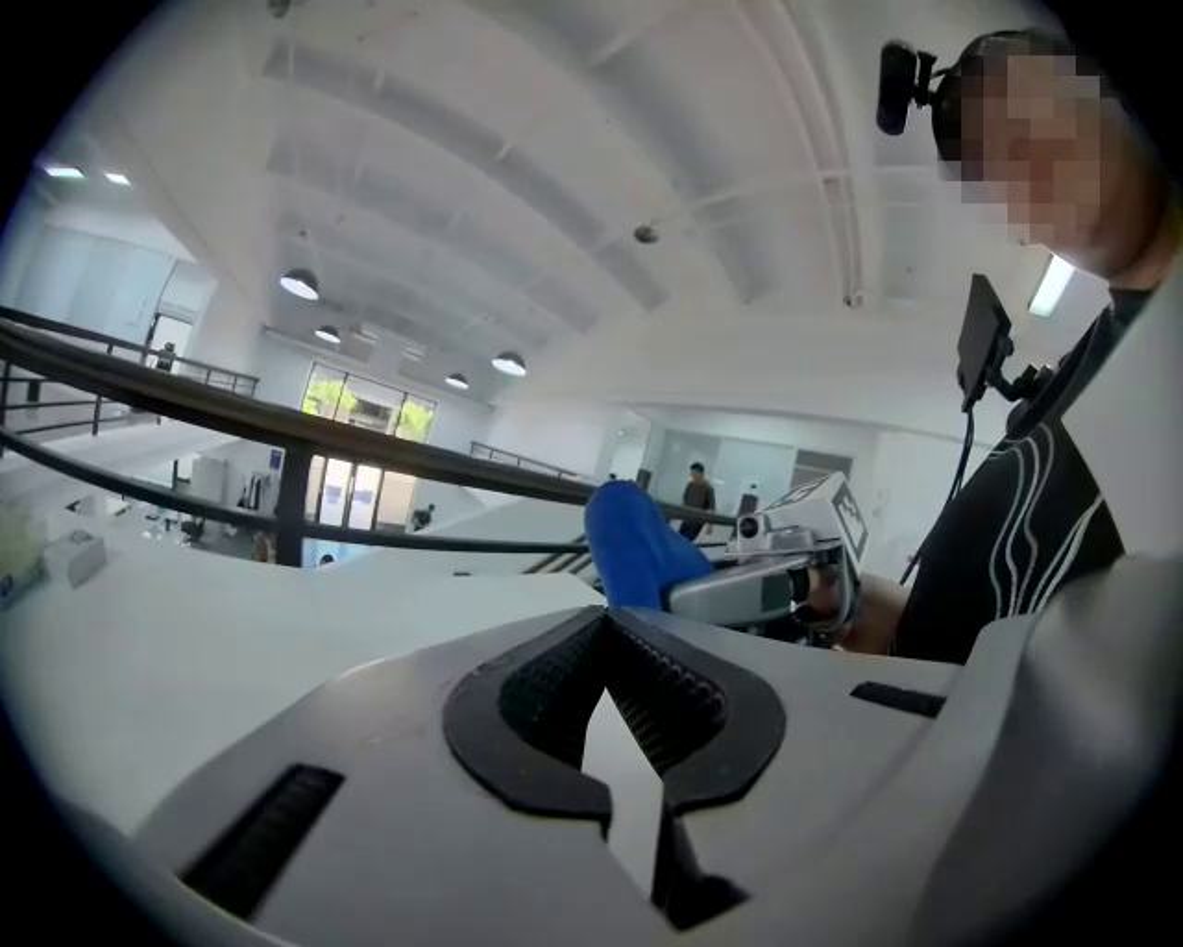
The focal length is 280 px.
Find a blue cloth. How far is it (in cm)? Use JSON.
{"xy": [638, 553], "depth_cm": 13.9}
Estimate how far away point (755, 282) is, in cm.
276.3
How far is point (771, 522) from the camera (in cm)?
20.0
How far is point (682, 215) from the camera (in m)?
2.16
